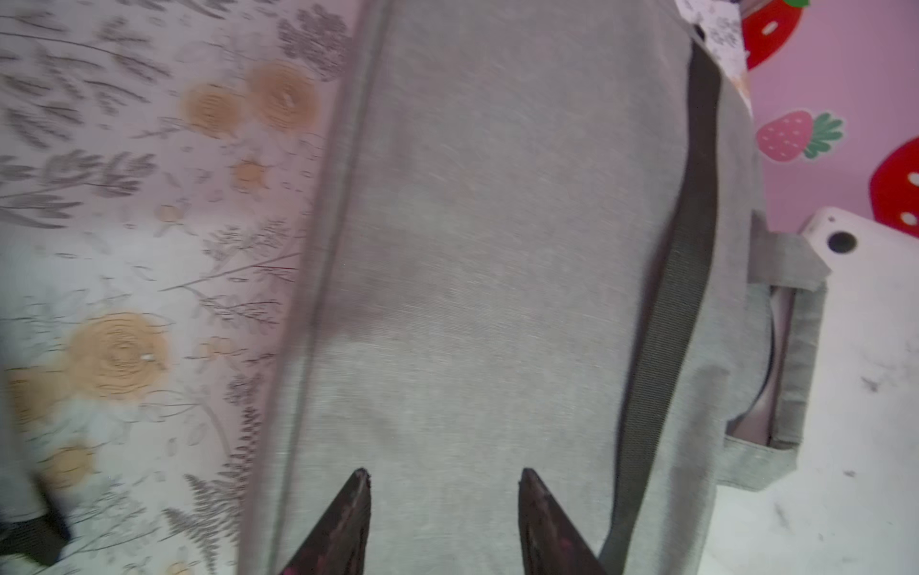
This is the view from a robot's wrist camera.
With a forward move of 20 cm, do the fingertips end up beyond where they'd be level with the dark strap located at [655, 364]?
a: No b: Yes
b
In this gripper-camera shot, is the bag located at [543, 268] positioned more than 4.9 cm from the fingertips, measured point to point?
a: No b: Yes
b
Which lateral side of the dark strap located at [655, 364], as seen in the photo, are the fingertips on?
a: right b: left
b
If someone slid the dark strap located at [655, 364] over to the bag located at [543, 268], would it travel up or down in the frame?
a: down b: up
b
